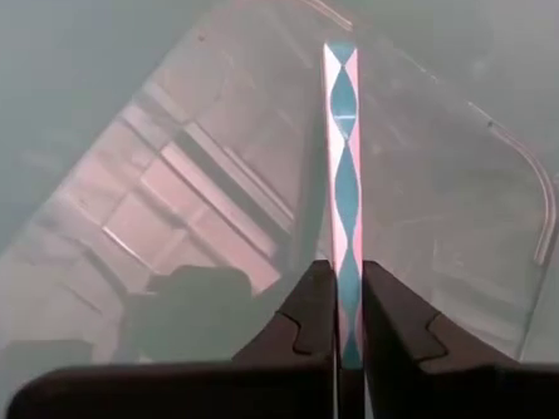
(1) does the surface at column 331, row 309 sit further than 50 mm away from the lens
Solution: yes
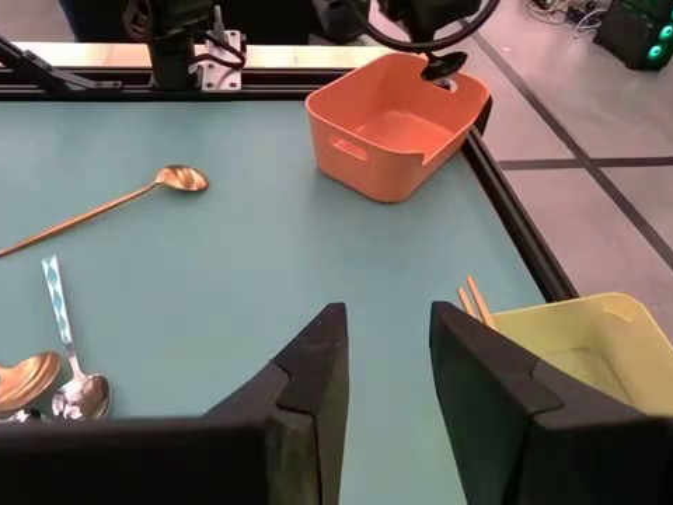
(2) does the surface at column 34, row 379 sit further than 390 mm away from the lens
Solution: no
